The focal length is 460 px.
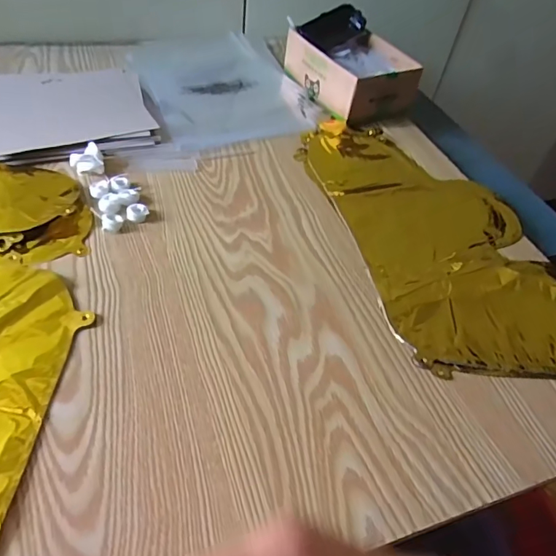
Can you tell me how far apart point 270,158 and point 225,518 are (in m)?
0.434

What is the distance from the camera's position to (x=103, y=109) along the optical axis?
25.26 inches

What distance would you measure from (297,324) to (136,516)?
20.0 cm

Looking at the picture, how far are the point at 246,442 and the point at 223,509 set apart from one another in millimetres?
49

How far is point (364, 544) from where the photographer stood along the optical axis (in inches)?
12.14

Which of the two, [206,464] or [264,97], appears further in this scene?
[264,97]

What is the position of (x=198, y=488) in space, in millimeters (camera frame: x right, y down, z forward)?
(-55, 145, 321)

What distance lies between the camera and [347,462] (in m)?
0.345

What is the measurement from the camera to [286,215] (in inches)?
20.87

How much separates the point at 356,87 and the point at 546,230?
323mm

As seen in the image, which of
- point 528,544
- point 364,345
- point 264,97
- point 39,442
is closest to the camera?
point 39,442

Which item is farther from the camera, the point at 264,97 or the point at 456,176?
the point at 264,97

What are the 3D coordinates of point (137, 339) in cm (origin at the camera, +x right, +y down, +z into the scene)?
(-12.0, 5.3, 39.7)

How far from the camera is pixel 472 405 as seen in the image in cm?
38.9

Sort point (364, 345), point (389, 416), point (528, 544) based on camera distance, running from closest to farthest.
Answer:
point (389, 416) < point (364, 345) < point (528, 544)

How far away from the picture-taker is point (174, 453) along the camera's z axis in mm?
336

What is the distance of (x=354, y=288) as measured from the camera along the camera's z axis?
0.464 metres

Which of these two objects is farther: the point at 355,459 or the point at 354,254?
the point at 354,254

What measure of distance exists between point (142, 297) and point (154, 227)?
0.313 feet

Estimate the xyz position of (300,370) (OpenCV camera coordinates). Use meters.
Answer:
(0.019, 0.078, 0.395)

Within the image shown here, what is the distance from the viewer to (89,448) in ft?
1.089

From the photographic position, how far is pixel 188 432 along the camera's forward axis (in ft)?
1.138

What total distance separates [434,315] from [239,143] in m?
0.346
